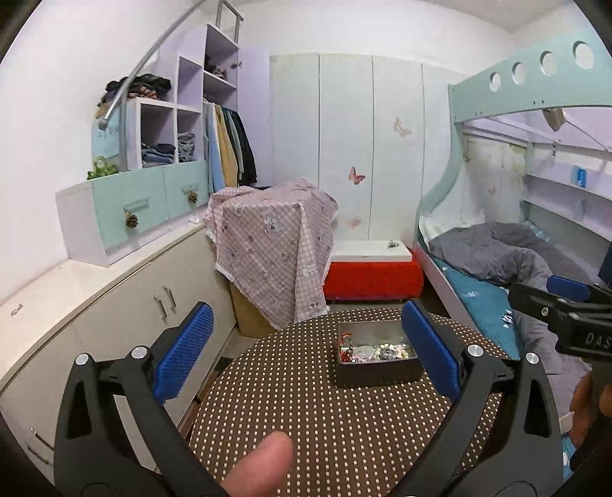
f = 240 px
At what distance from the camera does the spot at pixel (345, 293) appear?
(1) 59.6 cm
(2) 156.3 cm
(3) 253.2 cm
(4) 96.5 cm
2
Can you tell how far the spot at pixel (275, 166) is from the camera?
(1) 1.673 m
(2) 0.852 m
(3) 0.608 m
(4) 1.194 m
1
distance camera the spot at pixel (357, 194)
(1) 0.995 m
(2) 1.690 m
2
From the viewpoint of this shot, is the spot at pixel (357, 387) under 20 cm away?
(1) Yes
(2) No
2
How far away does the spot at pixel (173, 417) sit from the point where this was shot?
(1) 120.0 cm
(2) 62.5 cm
2
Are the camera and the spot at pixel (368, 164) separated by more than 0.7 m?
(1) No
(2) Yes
2
